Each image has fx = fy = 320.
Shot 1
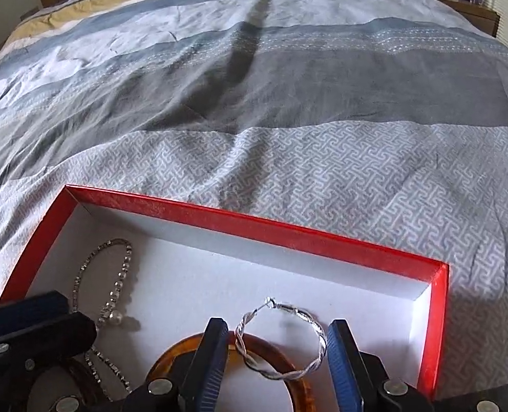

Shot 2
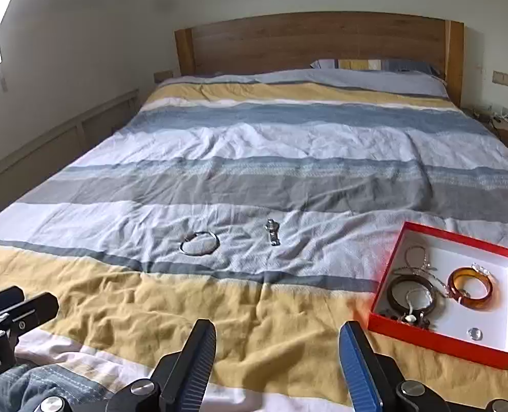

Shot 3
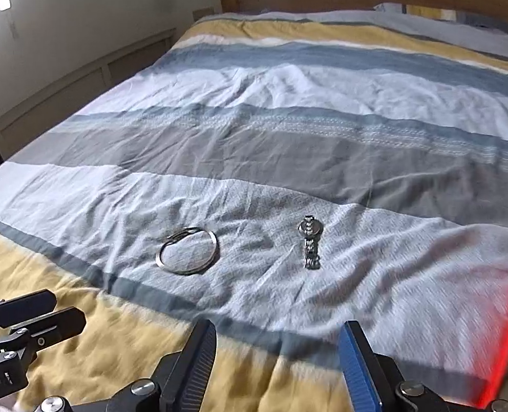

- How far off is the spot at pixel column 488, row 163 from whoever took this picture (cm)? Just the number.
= 37.5
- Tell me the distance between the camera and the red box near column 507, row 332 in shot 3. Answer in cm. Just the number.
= 18.1
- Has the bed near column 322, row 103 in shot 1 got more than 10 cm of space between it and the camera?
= Yes.
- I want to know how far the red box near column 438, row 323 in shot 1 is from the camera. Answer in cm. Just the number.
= 9.0
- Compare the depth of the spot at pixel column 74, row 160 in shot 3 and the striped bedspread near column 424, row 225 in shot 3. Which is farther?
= spot at pixel column 74, row 160 in shot 3
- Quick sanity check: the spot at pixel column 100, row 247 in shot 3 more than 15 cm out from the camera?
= Yes.
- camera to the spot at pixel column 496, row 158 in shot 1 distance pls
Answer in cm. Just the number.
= 16.9
